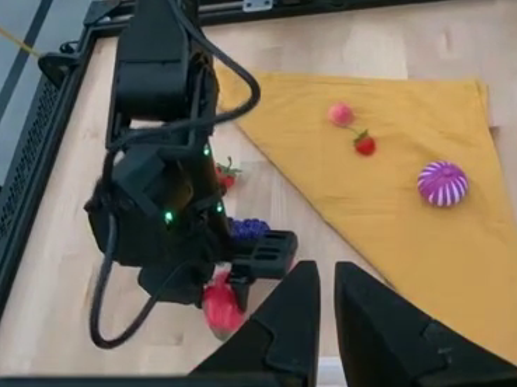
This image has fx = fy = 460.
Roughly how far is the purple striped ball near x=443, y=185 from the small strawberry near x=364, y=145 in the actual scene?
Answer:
Approximately 119 millimeters.
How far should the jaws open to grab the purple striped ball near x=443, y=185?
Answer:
My estimate is 53 millimeters.
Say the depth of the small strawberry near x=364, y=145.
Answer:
It's about 589 millimeters away.
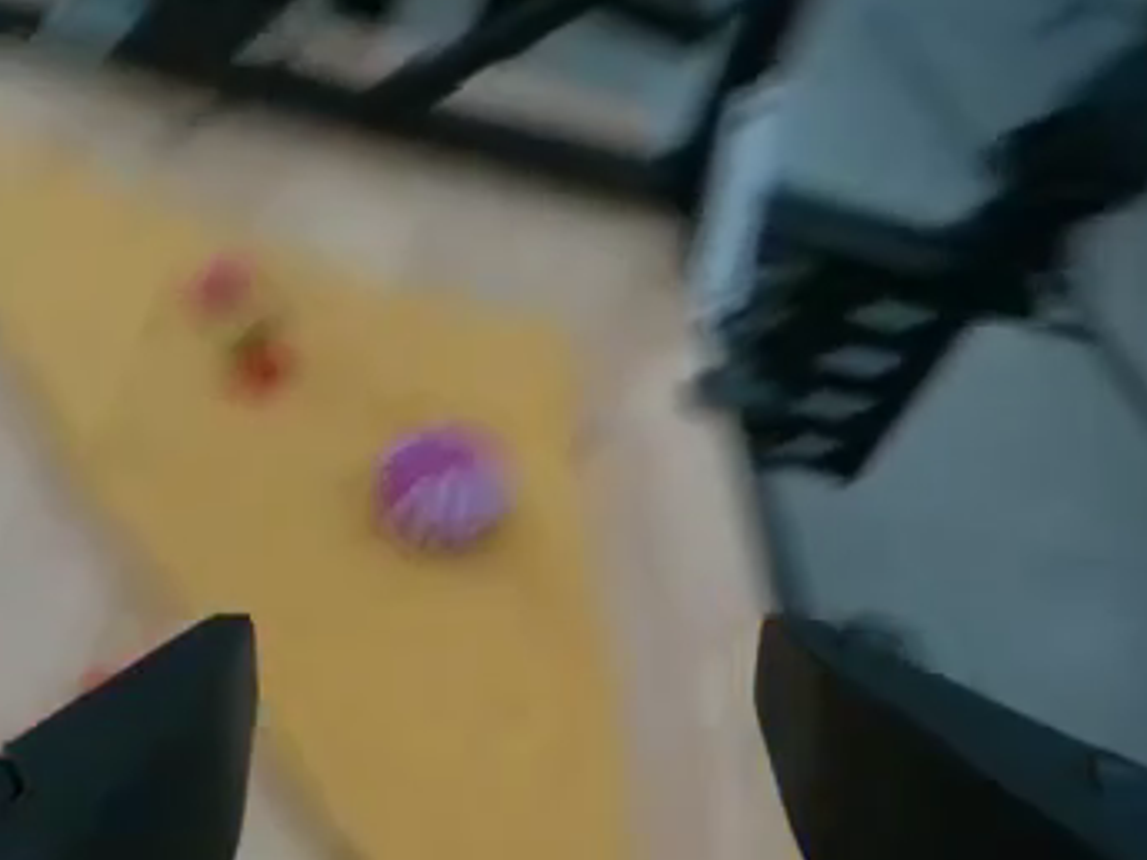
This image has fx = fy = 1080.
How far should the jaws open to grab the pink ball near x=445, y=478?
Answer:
My estimate is 53 millimeters.
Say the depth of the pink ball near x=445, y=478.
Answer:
It's about 443 millimeters away.
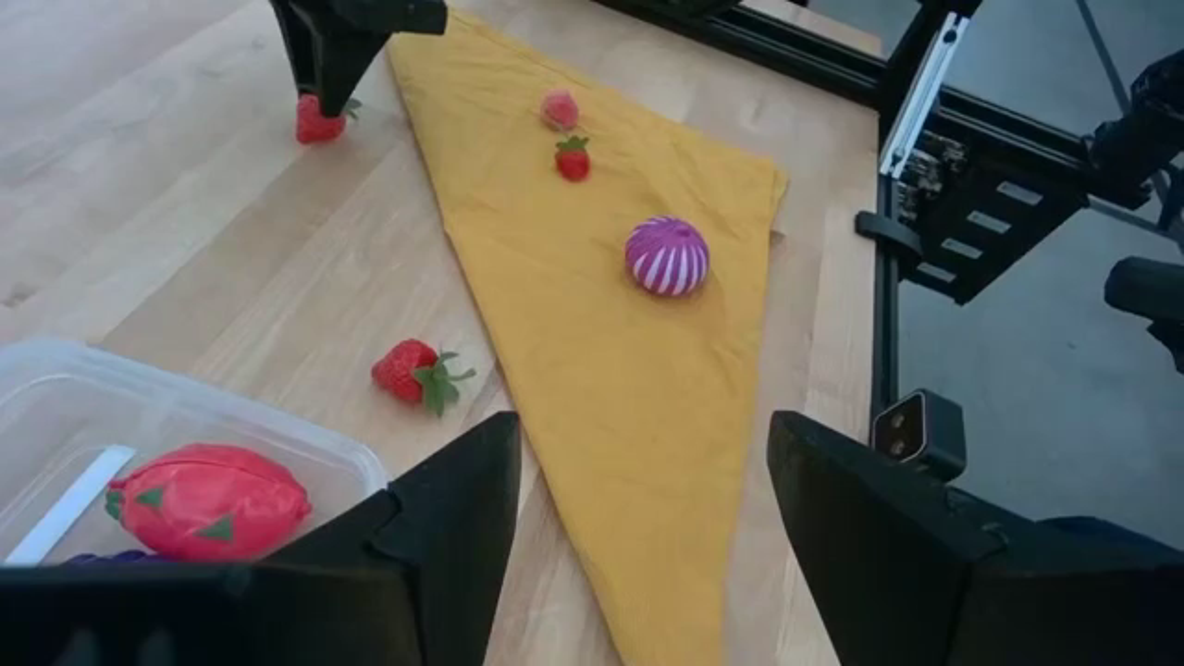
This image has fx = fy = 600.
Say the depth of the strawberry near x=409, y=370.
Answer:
It's about 305 millimeters away.
